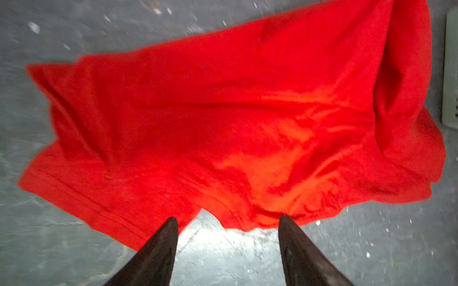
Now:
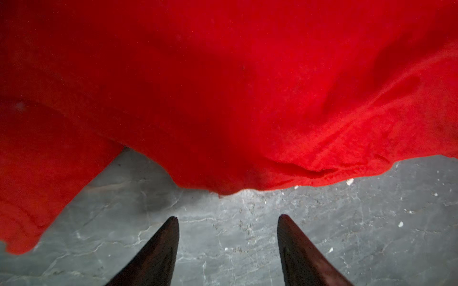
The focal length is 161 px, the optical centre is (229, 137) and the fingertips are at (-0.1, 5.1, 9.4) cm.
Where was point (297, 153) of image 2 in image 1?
[280, 206]
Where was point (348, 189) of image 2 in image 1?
[318, 228]
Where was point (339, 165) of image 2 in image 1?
[307, 212]
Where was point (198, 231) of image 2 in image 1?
[232, 257]
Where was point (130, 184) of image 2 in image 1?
[200, 229]
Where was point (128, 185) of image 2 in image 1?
[199, 229]
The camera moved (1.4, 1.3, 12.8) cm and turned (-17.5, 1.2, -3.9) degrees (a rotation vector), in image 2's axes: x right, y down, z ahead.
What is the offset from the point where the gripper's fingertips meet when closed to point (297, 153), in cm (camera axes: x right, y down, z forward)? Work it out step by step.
Match in image 1: (280, 206)
Lens distortion: small
Corrected for the turn = (280, 206) rotated by (17.5, -1.2, 3.9) degrees = (270, 156)
Disparity in x = 270 − 297 = -27 px
Pixels from centre = 270 − 229 = 41 px
Depth = (focal length × move right − pixels from centre × move ahead) / disparity = (161 × 1.4 − 41 × 12.8) / (-27) = (225.4 − 524.8) / (-27) = -299.4 / (-27) = 11.1 cm
Right of the camera ≈ 4.8 cm
Down from the camera ≈ 1.0 cm
Offset = (right, down, depth) − fingertips = (4.8, 1.0, 11.1) − (-0.1, 5.1, 9.4) = (4.9, -4.1, 1.7) cm
If I closed now, would that point be between the fingertips? no
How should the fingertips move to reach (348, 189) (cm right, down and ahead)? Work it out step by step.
Match in image 1: (318, 228)
Lens distortion: small
Corrected for the turn = (318, 228) rotated by (17.5, -1.2, 3.9) degrees = (300, 175)
Disparity in x = 300 − 348 = -48 px
Pixels from centre = 300 − 229 = 71 px
Depth = (focal length × move right − pixels from centre × move ahead) / disparity = (161 × 1.4 − 71 × 12.8) / (-48) = (225.4 − 908.8) / (-48) = -683.4 / (-48) = 14.2 cm
Right of the camera ≈ 10.6 cm
Down from the camera ≈ 4.3 cm
Offset = (right, down, depth) − fingertips = (10.6, 4.3, 14.2) − (-0.1, 5.1, 9.4) = (10.7, -0.8, 4.8) cm
If I closed now, would that point be between the fingertips? no
